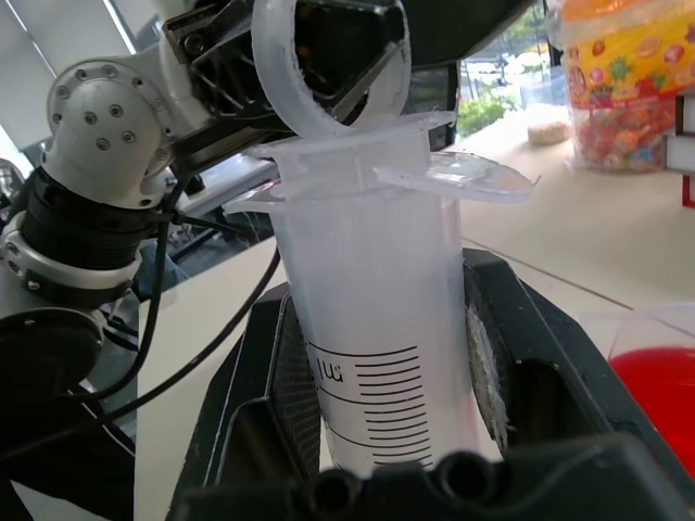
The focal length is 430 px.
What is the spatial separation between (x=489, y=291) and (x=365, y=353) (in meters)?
0.024

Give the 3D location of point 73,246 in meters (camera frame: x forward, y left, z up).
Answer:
(0.211, 0.133, 0.007)

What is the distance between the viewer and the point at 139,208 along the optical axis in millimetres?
217

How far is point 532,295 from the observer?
0.072 meters

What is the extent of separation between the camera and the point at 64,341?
229mm

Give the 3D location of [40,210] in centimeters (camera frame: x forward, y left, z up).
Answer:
(20.2, 14.4, 2.4)

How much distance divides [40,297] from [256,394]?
208mm

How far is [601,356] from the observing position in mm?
62

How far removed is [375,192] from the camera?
2.75 inches

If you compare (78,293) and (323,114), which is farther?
(78,293)

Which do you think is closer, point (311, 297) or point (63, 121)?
point (311, 297)

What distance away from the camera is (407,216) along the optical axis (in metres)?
0.072

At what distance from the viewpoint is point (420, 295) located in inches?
2.98

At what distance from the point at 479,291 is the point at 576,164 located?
0.545 meters

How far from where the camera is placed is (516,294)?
0.233 ft

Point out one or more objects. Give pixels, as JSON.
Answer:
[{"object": "plunger ring", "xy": [327, 66]}]

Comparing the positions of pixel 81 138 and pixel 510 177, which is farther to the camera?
pixel 81 138

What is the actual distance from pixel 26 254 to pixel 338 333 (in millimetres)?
198
